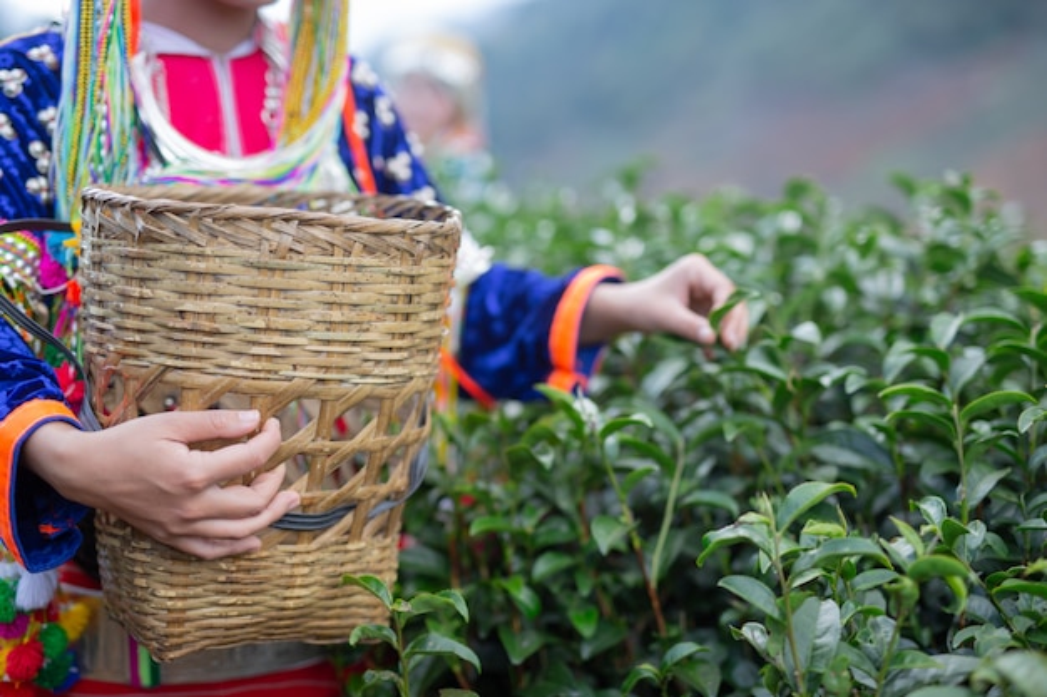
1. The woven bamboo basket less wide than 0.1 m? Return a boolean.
false
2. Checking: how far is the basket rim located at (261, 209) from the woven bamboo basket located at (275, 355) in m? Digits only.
0.100
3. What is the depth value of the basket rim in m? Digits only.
1.116
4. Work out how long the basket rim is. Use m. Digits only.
0.256
